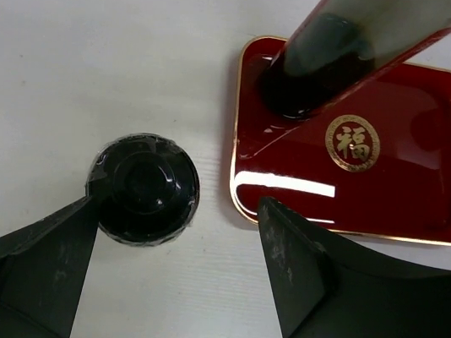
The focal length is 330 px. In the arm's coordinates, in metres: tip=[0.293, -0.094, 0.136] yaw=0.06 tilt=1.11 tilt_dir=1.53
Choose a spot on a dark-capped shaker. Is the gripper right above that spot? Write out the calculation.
Dark-capped shaker: at (143, 187)
Spot straight below the gripper: (176, 204)
Error right in the image ≈ -0.016 m
Error up in the image ≈ 0.007 m
Image right, in the arm's axes = (cos(yaw), sin(yaw)) = (cos(0.06), sin(0.06)) = (0.998, 0.060)
Image up, in the arm's axes = (-sin(yaw), cos(yaw)) = (-0.060, 0.998)
Move = error right * image right + error up * image up = -0.016 * (0.998, 0.060) + 0.007 * (-0.060, 0.998) = (-0.016, 0.006) m
New position = tip + move = (0.293, -0.094) + (-0.016, 0.006) = (0.277, -0.088) m
Length of the move = sqrt((-0.016)^2 + 0.006^2) = 0.017 m
Lined up (within 0.02 m)? 0.017 < 0.02, so yes
